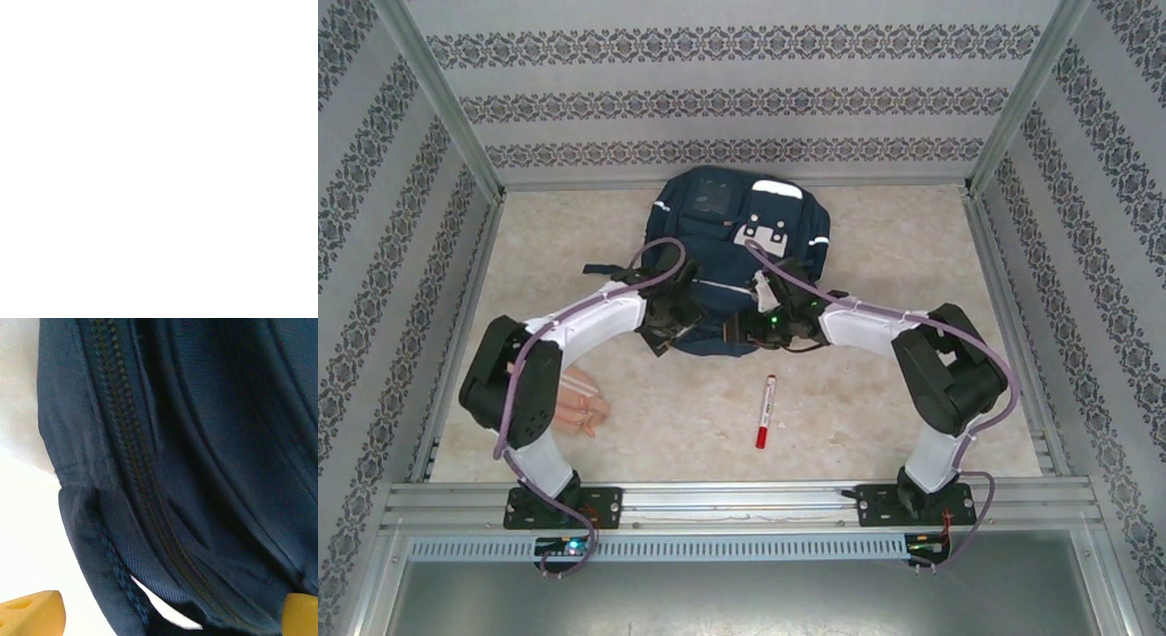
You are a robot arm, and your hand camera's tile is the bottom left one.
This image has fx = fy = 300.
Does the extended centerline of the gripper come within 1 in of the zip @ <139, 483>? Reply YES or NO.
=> NO
